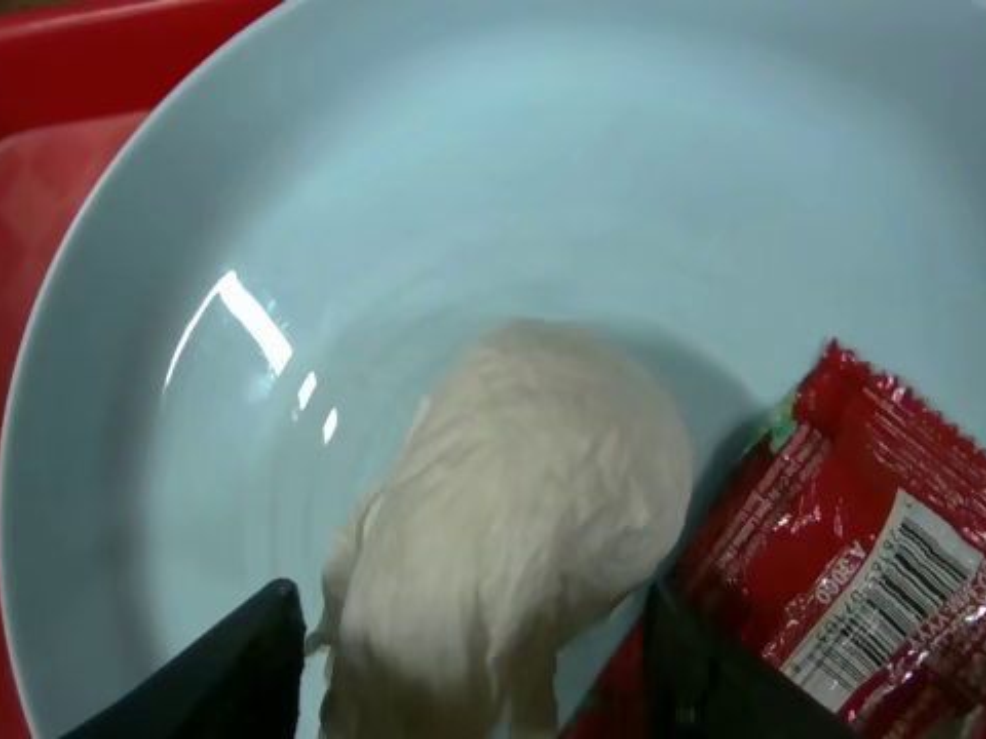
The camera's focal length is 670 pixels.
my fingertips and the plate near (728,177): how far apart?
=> 75 millimetres
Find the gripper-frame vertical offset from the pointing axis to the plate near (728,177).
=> up by 55 millimetres
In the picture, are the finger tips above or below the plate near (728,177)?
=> below
